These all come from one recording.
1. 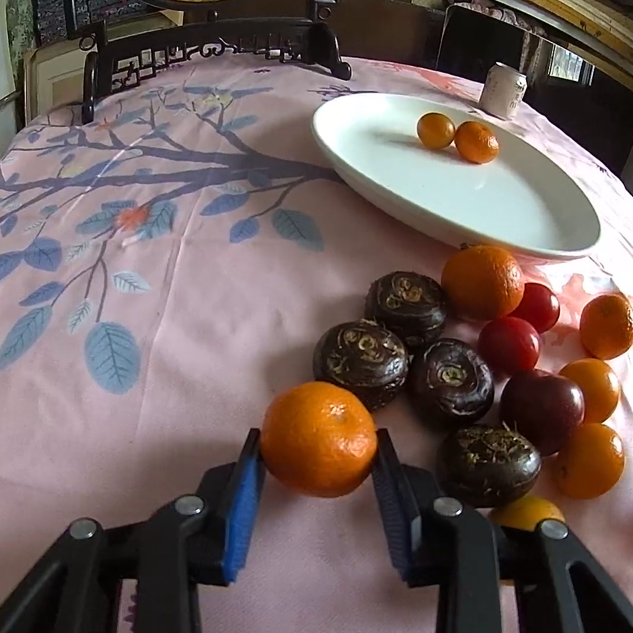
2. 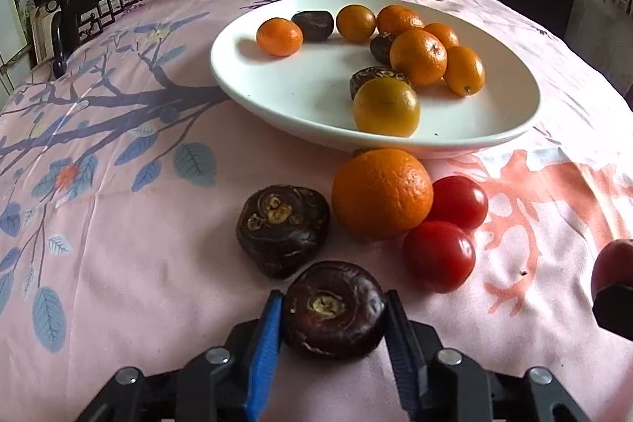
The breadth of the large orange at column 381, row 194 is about 0.043 m.
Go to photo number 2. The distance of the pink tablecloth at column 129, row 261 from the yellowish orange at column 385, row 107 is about 0.152 m.
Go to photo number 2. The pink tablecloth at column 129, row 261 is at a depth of 0.133 m.
